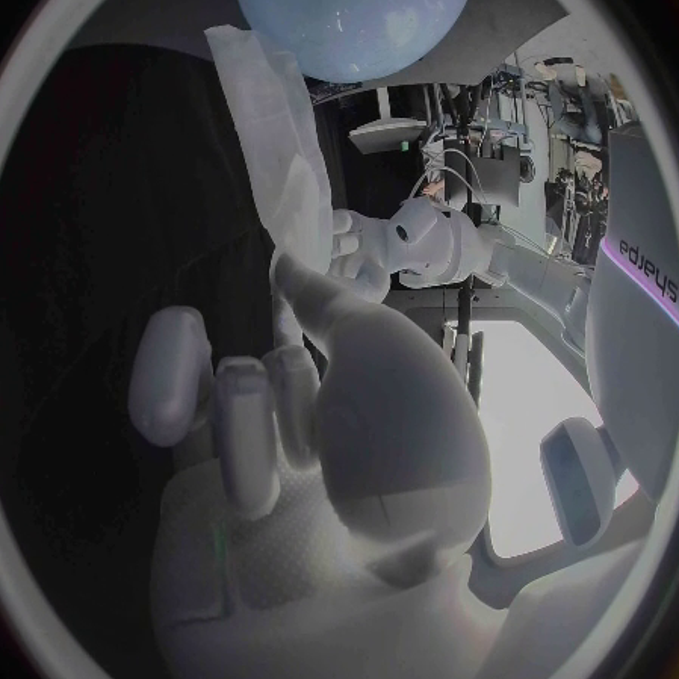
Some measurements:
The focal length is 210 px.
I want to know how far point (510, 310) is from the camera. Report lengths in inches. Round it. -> 90 inches
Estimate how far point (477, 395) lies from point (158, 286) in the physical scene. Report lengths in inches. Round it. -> 35 inches
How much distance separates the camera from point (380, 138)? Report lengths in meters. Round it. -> 1.46 meters
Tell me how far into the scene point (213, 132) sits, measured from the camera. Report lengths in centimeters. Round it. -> 48 centimeters
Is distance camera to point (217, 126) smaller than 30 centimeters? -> No
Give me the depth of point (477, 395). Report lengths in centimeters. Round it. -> 49 centimeters
